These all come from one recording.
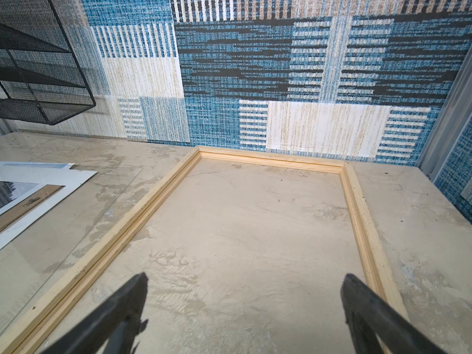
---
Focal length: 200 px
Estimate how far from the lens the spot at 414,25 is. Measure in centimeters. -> The depth is 32.6 centimeters.
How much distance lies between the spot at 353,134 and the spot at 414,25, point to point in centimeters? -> roughly 19.6 centimeters
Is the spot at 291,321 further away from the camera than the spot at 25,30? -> no
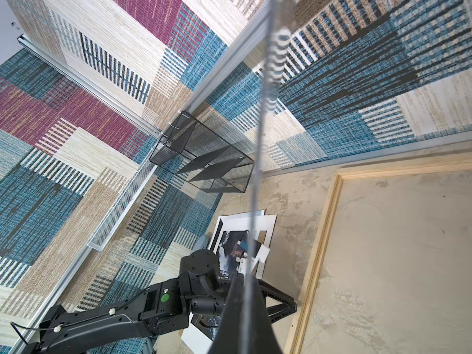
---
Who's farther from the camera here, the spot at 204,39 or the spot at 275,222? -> The spot at 275,222 is deeper.
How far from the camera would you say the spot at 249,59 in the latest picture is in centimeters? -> I'd say 43.8 centimeters.
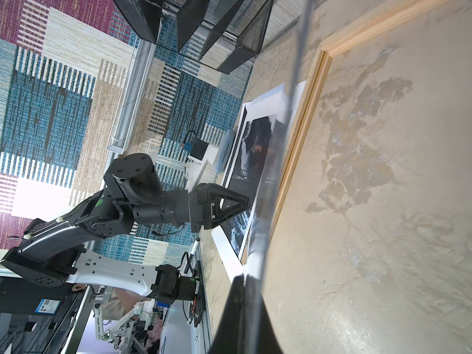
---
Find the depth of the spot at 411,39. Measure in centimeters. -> 19.2 centimeters.
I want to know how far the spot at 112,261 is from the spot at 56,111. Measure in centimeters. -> About 53.8 centimeters apart.
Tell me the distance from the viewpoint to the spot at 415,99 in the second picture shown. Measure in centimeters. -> The depth is 35.4 centimeters.
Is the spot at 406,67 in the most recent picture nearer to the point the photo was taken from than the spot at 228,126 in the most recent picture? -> yes
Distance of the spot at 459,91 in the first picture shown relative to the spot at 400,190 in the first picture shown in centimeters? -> About 20.3 centimeters.
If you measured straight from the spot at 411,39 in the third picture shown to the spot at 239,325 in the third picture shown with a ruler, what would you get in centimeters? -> About 27.8 centimeters, straight-line.
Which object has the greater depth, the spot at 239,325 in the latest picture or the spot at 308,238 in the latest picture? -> The spot at 308,238 in the latest picture is further away.
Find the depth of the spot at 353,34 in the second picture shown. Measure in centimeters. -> That's 31.9 centimeters.
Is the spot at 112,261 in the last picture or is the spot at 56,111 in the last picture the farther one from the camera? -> The spot at 56,111 in the last picture sits farther back.
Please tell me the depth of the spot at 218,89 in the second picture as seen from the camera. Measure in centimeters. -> Depth: 56.4 centimeters.
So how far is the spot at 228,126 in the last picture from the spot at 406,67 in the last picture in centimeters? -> It's about 71.3 centimeters.
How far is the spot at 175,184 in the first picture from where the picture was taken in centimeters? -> About 37.3 centimeters.
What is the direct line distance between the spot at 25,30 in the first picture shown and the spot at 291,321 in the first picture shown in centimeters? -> It's about 76.8 centimeters.
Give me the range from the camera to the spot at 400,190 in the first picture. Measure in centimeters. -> The spot at 400,190 in the first picture sits about 33.9 centimeters away.
